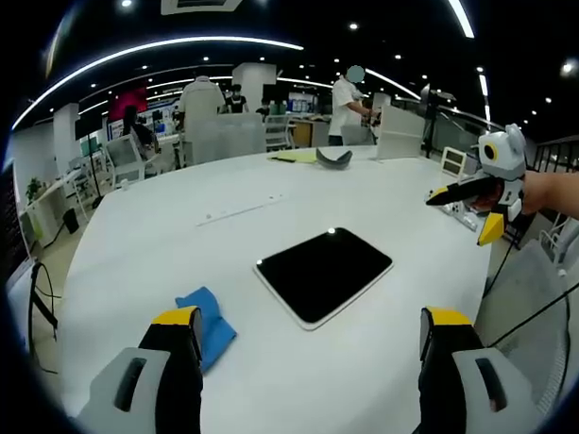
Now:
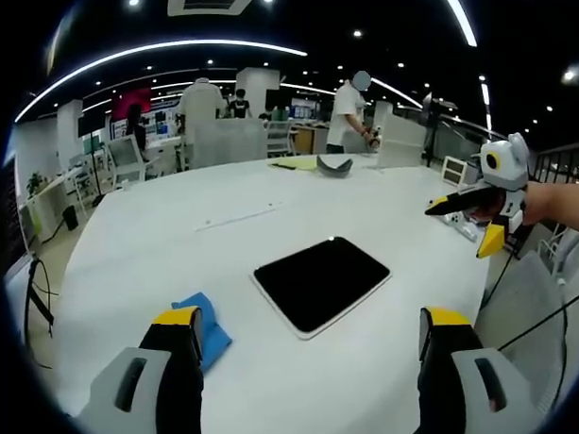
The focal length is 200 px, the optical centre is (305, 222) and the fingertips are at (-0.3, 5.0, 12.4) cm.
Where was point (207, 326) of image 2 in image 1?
[210, 320]
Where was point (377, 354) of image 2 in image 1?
[381, 344]
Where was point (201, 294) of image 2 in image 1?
[205, 289]
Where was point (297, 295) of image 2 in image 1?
[300, 286]
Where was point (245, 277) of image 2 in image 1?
[248, 270]
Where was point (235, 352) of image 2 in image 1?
[240, 346]
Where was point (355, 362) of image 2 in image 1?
[360, 353]
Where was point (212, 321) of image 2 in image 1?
[216, 315]
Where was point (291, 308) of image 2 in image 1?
[295, 300]
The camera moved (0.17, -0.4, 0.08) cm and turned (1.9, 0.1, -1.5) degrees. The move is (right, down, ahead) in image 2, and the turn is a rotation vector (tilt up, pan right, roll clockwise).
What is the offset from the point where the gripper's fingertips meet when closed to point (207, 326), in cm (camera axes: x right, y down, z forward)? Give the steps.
In image 1: (210, 320)
Lens distortion: too large to triangulate
Depth ≈ 22.8 cm
Right of the camera ≈ -13.9 cm
Down from the camera ≈ 14.5 cm
Offset = (right, down, depth) - fingertips = (-13.9, 14.5, 22.8) - (-0.3, 5.0, 12.4) = (-13.6, 9.5, 10.4) cm
Between the fingers? no
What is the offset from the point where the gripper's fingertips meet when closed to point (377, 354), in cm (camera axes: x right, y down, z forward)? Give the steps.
In image 1: (381, 344)
Lens distortion: too large to triangulate
Depth ≈ 22.3 cm
Right of the camera ≈ 10.0 cm
Down from the camera ≈ 18.5 cm
Offset = (right, down, depth) - fingertips = (10.0, 18.5, 22.3) - (-0.3, 5.0, 12.4) = (10.3, 13.5, 9.9) cm
Between the fingers? no
